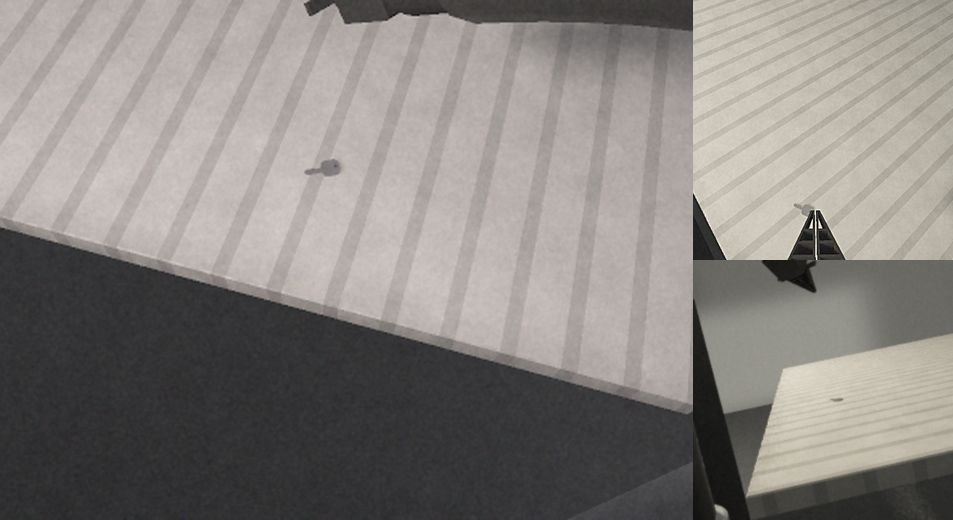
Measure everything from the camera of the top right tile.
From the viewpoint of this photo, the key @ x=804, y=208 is 0.34 metres away.
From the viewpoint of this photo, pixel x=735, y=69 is 0.46 metres away.
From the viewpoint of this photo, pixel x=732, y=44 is 0.49 metres away.
